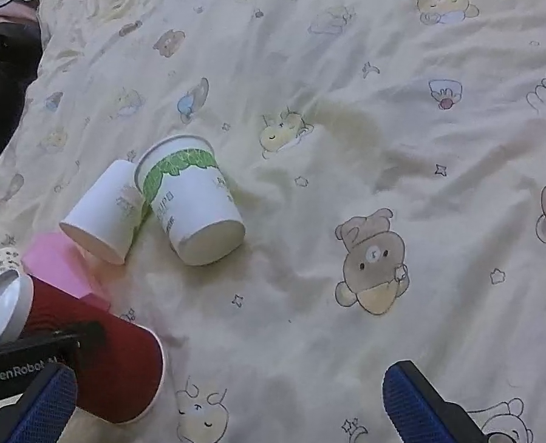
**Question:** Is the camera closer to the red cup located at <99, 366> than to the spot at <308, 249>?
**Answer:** Yes.

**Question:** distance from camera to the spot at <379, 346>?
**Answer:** 19.4 centimeters.

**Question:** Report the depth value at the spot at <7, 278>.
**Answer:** 18.7 centimeters.

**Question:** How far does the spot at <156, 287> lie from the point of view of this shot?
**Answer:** 29.5 centimeters.

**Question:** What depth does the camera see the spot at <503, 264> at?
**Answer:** 18.1 centimeters.

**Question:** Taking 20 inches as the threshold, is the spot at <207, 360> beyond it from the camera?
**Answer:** No.

